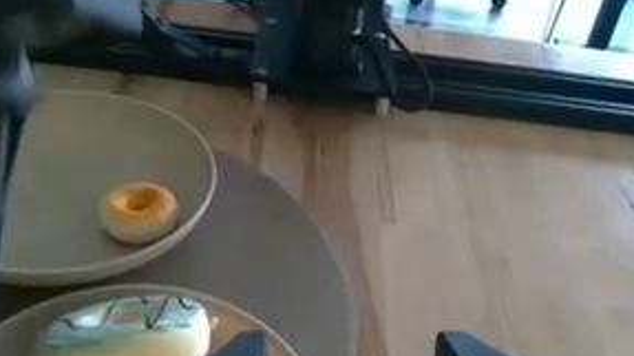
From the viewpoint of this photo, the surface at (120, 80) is 63.6cm away.
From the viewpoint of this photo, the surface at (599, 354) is 43.3cm away.
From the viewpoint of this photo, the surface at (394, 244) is 49.7cm away.
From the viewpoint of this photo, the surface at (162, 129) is 53.2cm away.
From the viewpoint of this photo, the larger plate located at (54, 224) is 45.4cm away.
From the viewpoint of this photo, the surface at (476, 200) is 55.6cm away.
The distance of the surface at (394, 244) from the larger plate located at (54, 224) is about 22.7cm.
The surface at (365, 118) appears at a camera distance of 63.7cm.
